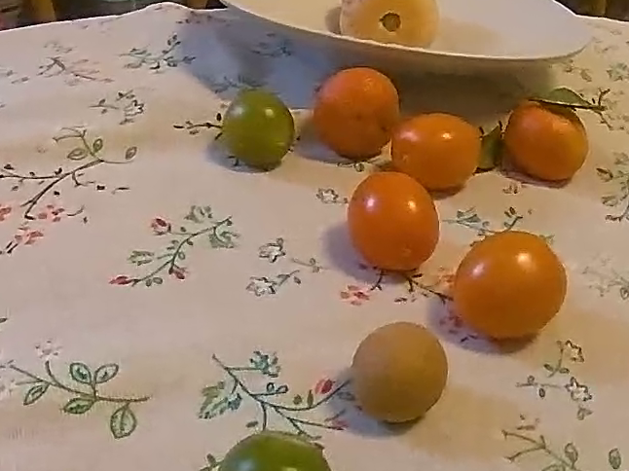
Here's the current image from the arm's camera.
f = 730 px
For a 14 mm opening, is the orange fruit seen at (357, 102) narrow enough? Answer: No
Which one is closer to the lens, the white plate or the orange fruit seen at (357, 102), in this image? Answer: The orange fruit
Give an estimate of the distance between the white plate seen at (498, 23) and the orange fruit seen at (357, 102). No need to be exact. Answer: 175 mm
